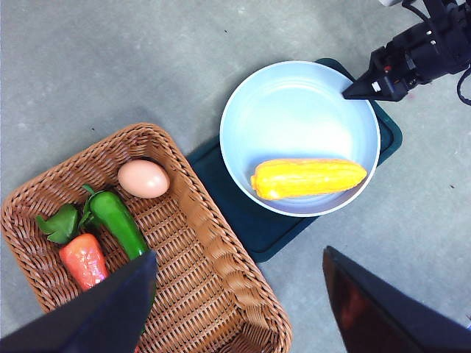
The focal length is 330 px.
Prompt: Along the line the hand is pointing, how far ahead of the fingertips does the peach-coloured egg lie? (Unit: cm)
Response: About 25 centimetres.

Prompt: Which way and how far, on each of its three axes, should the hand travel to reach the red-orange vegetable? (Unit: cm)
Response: 17 centimetres to the left, 14 centimetres down, 20 centimetres forward.

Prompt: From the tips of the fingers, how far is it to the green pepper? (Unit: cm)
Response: About 29 centimetres.

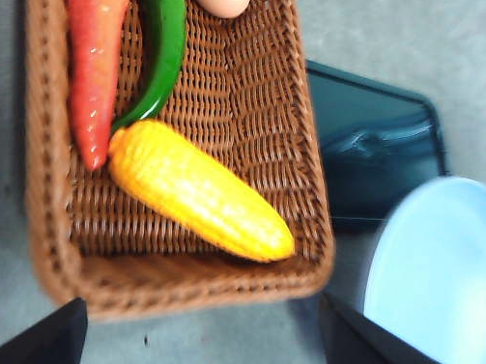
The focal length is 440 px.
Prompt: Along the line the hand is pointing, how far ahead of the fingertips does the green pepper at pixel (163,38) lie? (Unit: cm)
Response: About 21 centimetres.

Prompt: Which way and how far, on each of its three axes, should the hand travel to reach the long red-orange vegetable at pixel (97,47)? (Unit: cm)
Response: 7 centimetres to the left, 7 centimetres up, 18 centimetres forward.

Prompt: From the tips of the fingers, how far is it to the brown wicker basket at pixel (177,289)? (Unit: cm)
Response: About 11 centimetres.

